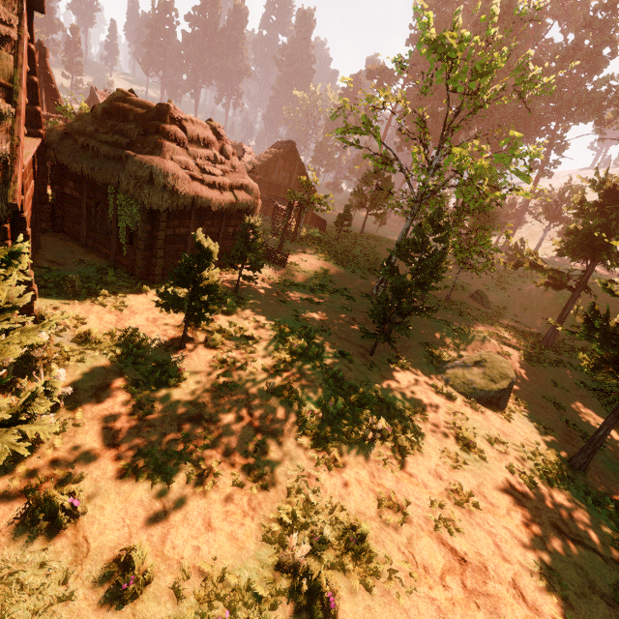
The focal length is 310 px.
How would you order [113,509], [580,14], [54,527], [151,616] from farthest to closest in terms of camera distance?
[580,14] > [113,509] > [54,527] > [151,616]

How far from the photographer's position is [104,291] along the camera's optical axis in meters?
10.5

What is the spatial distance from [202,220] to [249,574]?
42.0 feet

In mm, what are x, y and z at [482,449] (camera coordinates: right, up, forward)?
(5282, -4276, 9469)

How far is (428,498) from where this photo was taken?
7.25m

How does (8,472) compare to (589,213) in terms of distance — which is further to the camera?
(589,213)

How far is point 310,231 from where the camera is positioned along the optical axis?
93.6ft

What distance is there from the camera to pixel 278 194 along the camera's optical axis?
3488 centimetres

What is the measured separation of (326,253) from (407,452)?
60.9ft

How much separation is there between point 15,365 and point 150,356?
281 centimetres

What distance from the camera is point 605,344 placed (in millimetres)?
8977

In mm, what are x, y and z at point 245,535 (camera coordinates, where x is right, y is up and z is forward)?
(-1137, -3993, 5473)

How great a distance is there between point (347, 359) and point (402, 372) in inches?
92.4

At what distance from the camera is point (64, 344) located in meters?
8.15

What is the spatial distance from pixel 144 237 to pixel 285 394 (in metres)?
8.18

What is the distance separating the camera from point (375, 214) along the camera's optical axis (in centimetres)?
3519

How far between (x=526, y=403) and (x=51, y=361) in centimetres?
1643

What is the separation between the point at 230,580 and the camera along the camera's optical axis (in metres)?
4.80

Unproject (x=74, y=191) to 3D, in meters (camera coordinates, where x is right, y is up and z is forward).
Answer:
(-10.11, 5.07, 13.34)

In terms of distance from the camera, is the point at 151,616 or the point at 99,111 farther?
the point at 99,111

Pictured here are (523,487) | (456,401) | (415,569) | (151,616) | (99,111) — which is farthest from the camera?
(99,111)

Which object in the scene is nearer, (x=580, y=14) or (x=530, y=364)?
(x=530, y=364)

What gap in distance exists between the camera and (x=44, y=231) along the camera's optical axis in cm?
1332
